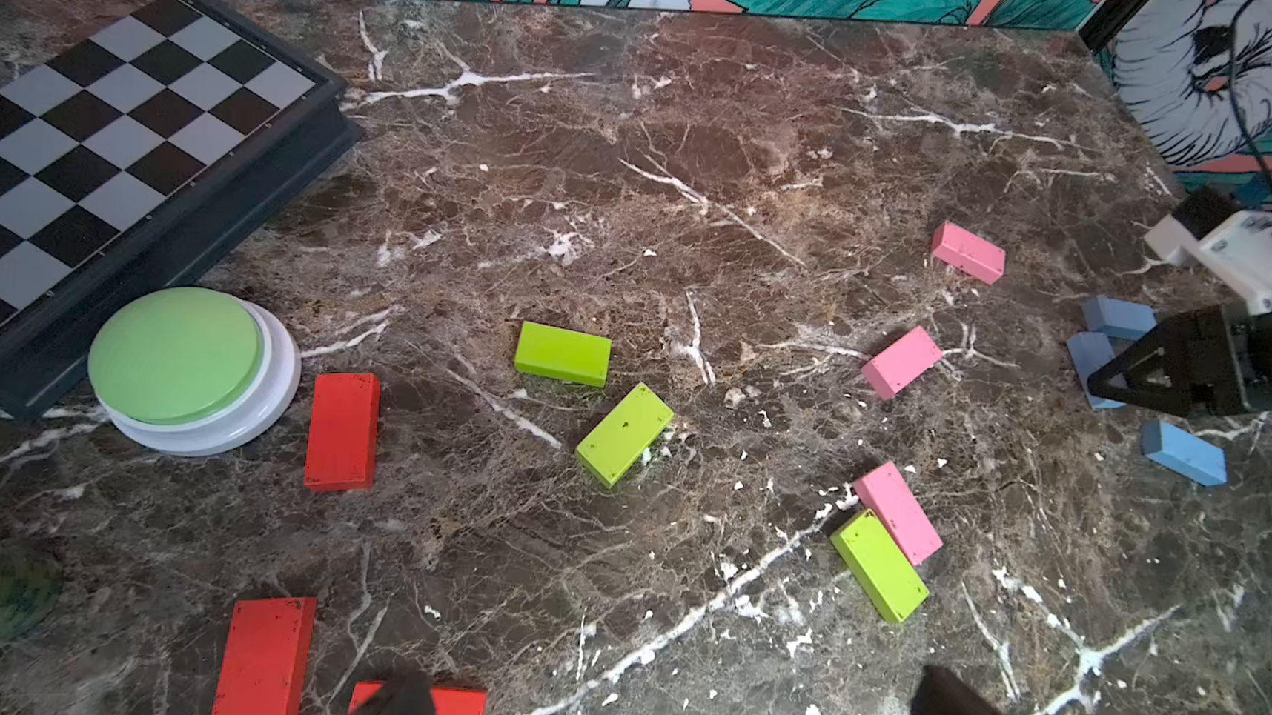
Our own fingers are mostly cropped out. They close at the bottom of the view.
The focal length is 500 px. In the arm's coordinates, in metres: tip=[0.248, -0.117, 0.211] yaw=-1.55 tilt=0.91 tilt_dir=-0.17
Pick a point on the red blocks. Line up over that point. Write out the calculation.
Red blocks: pixel (344, 430)
Where the gripper would land: (587, 663)
Gap right in the picture ≈ -0.141 m
Gap up in the picture ≈ 0.111 m
Picture right, in the arm's axes = (cos(yaw), sin(yaw)) = (cos(-1.55), sin(-1.55)) = (0.021, -1.000)
Picture up, in the arm's axes = (-sin(yaw), cos(yaw)) = (1.000, 0.021)
Move = gap right × picture right + gap up × picture up = -0.141 × (0.021, -1.000) + 0.111 × (1.000, 0.021) = (0.108, 0.143) m
New position = tip + move = (0.248, -0.117) + (0.108, 0.143) = (0.356, 0.026) m
Length of the move = √(0.108² + 0.143²) = 0.179 m
Lined up to begin with (within 0.02 m)? 0.179 ≥ 0.02, so no
